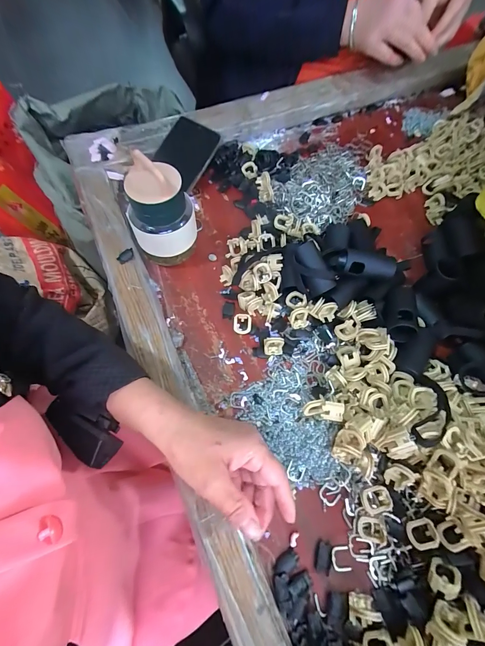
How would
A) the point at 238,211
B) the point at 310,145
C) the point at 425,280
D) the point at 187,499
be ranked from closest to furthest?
the point at 187,499 < the point at 425,280 < the point at 238,211 < the point at 310,145

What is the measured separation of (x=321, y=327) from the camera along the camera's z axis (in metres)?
0.366

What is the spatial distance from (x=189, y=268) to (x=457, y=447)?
0.358 metres

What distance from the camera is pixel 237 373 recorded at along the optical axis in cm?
34.6

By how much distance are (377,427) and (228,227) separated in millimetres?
322

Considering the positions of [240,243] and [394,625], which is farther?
[240,243]

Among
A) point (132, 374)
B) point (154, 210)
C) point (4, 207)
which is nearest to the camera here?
point (132, 374)

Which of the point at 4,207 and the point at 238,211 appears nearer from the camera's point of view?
the point at 238,211

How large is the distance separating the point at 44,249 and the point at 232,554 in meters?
0.846

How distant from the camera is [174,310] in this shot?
0.376 meters

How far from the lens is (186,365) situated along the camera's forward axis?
34.7 cm

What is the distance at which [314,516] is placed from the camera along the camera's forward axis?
0.940 ft

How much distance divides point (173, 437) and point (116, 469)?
0.154 meters

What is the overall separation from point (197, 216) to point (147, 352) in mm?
227

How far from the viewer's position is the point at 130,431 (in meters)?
0.359

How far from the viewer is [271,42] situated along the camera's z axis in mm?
537

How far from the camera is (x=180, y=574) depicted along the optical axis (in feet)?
1.122

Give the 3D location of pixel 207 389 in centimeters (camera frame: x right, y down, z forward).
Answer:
(-4.0, 7.6, 33.8)

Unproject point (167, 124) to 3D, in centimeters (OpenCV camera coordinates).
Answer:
(-12.5, -33.0, 49.1)

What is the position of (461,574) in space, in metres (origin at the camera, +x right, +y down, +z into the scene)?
(0.183, 0.210, 0.247)

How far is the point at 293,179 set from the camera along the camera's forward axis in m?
0.443

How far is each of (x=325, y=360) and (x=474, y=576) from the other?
0.219 meters
